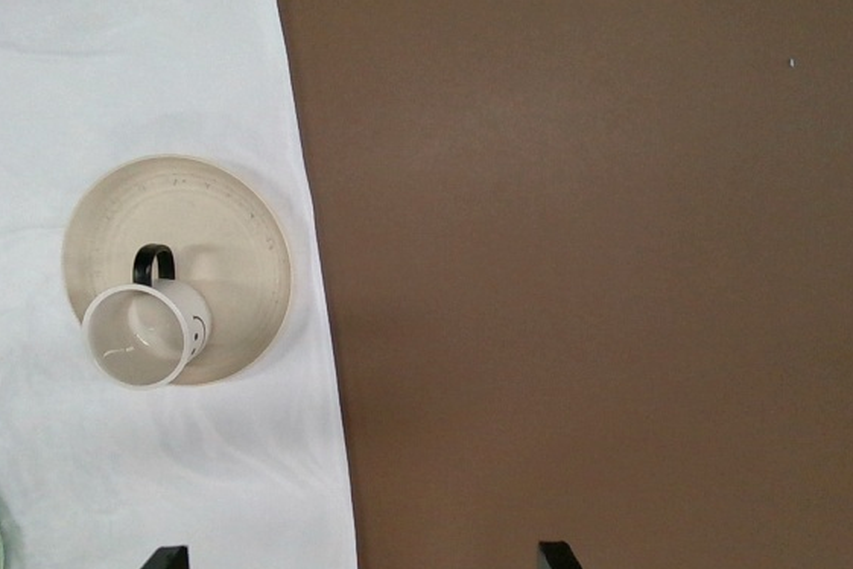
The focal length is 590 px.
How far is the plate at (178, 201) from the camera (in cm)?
56.5
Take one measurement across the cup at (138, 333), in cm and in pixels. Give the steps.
True size ≈ 10.7 cm
Edge pixels: (103, 371), (184, 285)
Size in the image = √((184 - 103)² + (371 - 285)²) = 118 px
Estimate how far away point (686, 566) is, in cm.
66.2
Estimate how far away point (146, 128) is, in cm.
56.4
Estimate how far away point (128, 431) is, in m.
0.62
